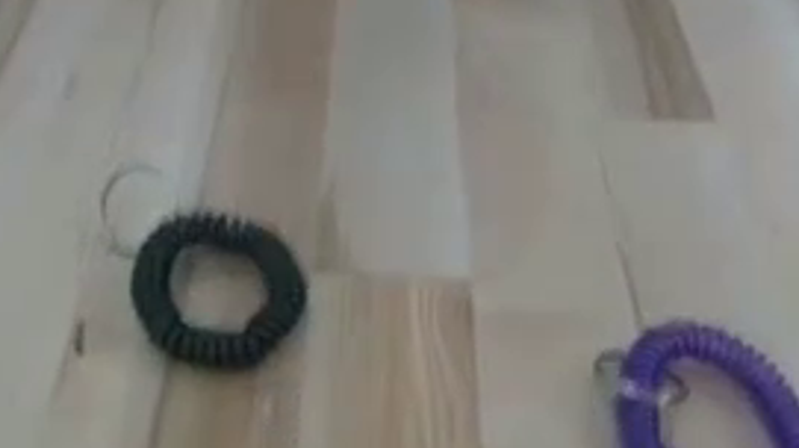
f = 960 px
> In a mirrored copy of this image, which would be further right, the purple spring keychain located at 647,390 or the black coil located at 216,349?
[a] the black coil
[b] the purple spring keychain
[a]
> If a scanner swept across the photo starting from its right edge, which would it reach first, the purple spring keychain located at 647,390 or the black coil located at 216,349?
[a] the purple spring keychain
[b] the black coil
[a]
